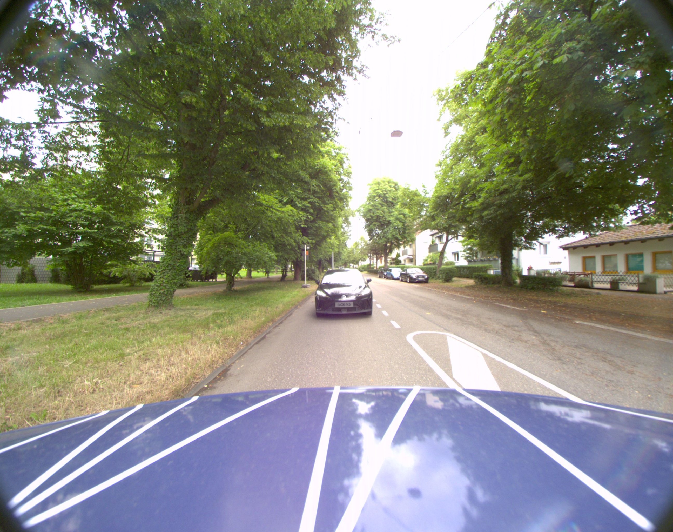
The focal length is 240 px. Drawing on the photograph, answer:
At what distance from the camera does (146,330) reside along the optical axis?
5.43 m

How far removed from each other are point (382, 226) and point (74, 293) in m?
34.1

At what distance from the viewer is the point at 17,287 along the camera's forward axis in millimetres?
14527

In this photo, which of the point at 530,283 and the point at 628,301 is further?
the point at 530,283

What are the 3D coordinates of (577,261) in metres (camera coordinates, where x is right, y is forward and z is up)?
(16.95, 16.74, 0.50)

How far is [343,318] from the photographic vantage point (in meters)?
7.81

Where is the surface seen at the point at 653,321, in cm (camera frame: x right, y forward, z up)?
(890, 667, -148)

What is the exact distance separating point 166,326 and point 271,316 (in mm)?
2609

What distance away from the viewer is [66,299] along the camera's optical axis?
35.6 ft

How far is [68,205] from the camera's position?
34.2ft

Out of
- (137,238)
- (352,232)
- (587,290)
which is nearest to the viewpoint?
(587,290)

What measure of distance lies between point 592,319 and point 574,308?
227 cm

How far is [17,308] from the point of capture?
25.8ft

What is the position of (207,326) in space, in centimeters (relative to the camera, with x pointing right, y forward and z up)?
(-316, 574, -141)

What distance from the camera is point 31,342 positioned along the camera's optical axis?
4.60m

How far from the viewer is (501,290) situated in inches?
530

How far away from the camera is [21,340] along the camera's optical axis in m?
4.68

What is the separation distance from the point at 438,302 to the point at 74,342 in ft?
36.8

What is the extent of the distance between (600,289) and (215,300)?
19.8 m

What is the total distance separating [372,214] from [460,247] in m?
13.0

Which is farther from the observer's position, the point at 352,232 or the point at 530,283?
the point at 352,232

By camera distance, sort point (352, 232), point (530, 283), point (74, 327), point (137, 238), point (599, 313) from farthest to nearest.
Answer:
point (352, 232)
point (137, 238)
point (530, 283)
point (599, 313)
point (74, 327)

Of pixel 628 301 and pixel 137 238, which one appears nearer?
pixel 628 301
